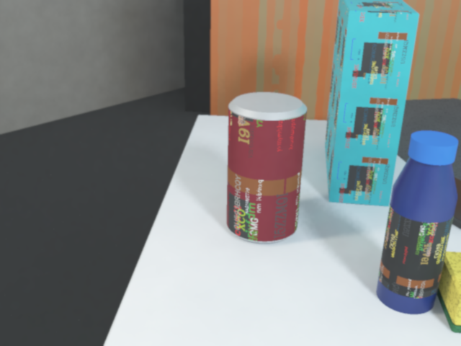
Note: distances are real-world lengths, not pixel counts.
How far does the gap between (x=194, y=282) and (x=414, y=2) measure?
0.748 m

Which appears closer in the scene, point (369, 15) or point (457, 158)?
point (369, 15)

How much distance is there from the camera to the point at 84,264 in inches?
67.41

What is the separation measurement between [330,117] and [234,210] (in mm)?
214

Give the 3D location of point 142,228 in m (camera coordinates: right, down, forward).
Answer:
(-0.309, 0.195, 1.925)

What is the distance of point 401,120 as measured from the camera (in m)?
0.514

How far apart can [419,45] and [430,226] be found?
0.711m

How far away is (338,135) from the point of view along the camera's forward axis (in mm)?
528

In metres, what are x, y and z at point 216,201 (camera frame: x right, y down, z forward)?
(-0.014, 0.029, 0.556)

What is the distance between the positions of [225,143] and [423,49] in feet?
1.639

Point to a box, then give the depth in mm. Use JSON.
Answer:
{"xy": [367, 98], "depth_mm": 509}

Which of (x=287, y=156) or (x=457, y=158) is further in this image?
(x=457, y=158)

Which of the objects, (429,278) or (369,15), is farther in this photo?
(369,15)

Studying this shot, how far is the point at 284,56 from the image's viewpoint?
40.16 inches

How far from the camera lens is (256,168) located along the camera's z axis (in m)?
0.450

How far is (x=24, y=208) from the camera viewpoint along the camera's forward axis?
80.21 inches

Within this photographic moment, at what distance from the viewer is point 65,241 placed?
183.3cm

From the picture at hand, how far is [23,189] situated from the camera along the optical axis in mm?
2184
